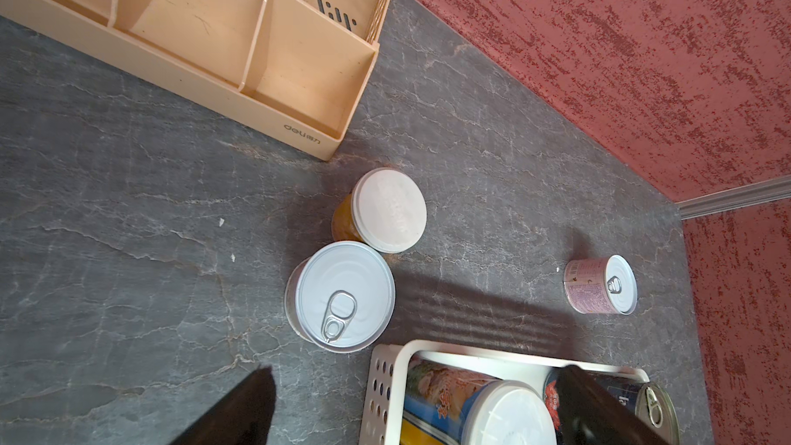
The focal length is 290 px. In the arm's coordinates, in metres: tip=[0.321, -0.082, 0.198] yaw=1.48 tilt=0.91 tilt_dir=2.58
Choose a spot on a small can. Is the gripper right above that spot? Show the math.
Small can: pixel (600, 283)
Spot straight below the gripper: (320, 347)
Gap right in the picture ≈ 0.364 m
Gap up in the picture ≈ 0.058 m
Picture right, in the arm's axes = (cos(yaw), sin(yaw)) = (cos(1.48), sin(1.48)) = (0.091, 0.996)
Picture up, in the arm's axes = (-sin(yaw), cos(yaw)) = (-0.996, 0.091)
Move = gap right * picture right + gap up * picture up = 0.364 * (0.091, 0.996) + 0.058 * (-0.996, 0.091) = (-0.025, 0.368) m
Target = tip + move = (0.321, -0.082) + (-0.025, 0.368) = (0.296, 0.286) m
Length of the move = sqrt((-0.025)^2 + 0.368^2) = 0.369 m
Lined up (within 0.02 m)? 0.369 >= 0.02, so no
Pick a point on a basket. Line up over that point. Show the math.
Basket: pixel (271, 79)
Spot straight below the gripper: (320, 347)
Gap right in the picture ≈ -0.055 m
Gap up in the picture ≈ 0.222 m
Picture right, in the arm's axes = (cos(yaw), sin(yaw)) = (cos(1.48), sin(1.48)) = (0.091, 0.996)
Picture up, in the arm's axes = (-sin(yaw), cos(yaw)) = (-0.996, 0.091)
Move = gap right * picture right + gap up * picture up = -0.055 * (0.091, 0.996) + 0.222 * (-0.996, 0.091) = (-0.226, -0.035) m
Target = tip + move = (0.321, -0.082) + (-0.226, -0.035) = (0.095, -0.117) m
Length of the move = sqrt((-0.226)^2 + (-0.035)^2) = 0.229 m
Already lined up (within 0.02 m)? 0.229 >= 0.02, so no
